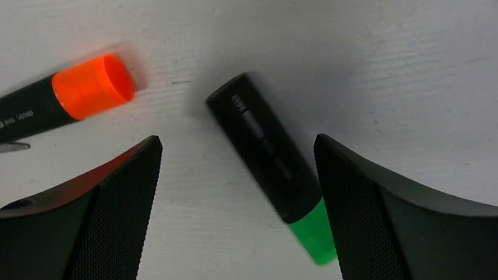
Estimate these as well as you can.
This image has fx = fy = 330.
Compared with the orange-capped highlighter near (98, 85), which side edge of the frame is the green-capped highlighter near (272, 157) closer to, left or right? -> right
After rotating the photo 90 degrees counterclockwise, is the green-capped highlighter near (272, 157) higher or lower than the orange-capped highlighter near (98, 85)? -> higher
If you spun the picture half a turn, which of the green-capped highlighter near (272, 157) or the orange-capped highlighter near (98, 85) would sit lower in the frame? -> the orange-capped highlighter
